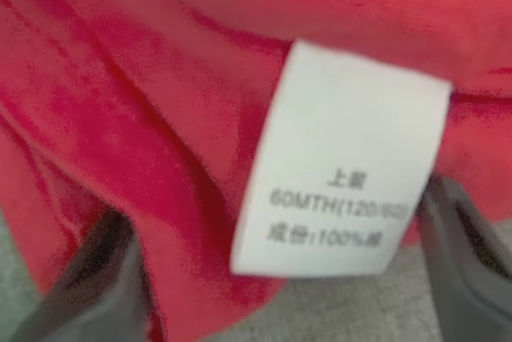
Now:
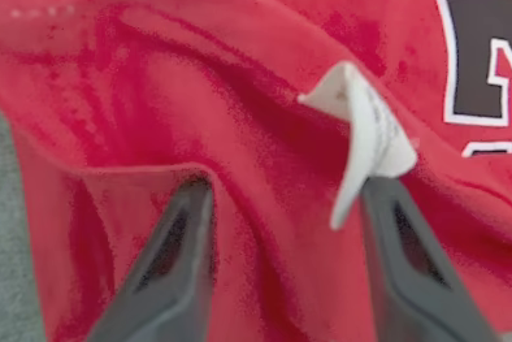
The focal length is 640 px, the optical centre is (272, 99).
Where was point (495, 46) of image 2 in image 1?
moved
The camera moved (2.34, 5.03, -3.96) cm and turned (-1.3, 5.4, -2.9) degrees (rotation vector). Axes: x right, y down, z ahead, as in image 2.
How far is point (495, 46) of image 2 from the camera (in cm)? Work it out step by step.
Same point in image 1: it moved, so can't triangulate
Depth by eye: about 19.9 cm
